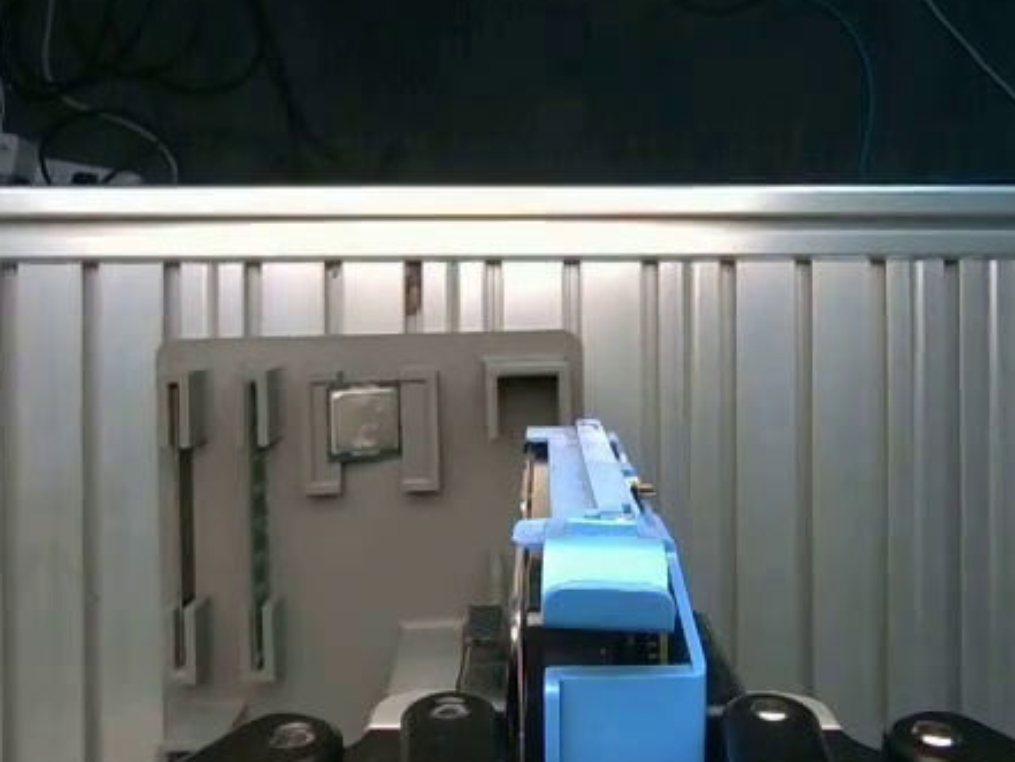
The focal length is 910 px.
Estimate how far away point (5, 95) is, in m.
1.245
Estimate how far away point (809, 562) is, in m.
0.467
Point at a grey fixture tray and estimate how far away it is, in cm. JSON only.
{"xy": [364, 558], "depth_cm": 44.5}
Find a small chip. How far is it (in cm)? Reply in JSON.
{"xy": [364, 420], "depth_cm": 43.9}
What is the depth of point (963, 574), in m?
0.472
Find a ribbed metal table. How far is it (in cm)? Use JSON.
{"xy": [960, 489], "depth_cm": 47.2}
